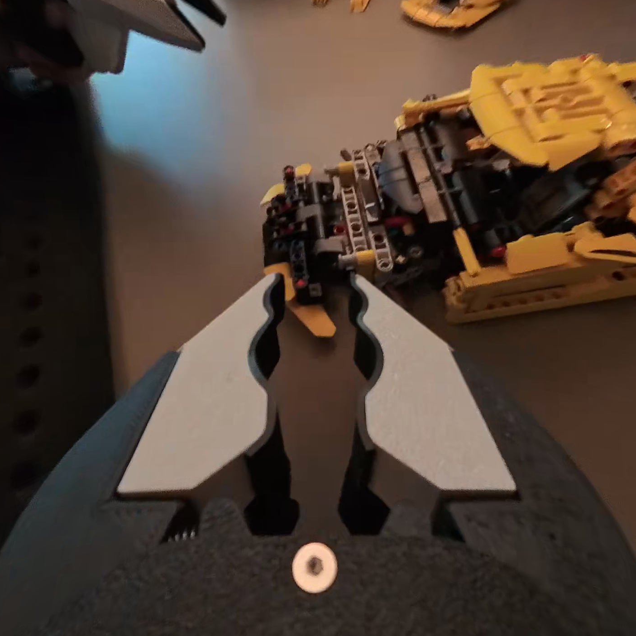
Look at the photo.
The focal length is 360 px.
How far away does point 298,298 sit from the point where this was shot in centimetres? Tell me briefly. 17.8 cm, roughly.
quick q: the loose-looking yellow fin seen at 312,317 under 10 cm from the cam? no
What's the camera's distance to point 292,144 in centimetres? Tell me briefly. It's roughly 25.8 cm from the lens.
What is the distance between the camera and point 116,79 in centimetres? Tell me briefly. About 31.8 cm.
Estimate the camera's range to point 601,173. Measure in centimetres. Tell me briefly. It's 15.2 cm away.
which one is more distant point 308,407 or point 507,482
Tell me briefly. Point 308,407 lies farther out.
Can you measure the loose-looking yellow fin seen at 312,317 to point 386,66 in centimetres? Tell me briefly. It's about 24.4 cm.
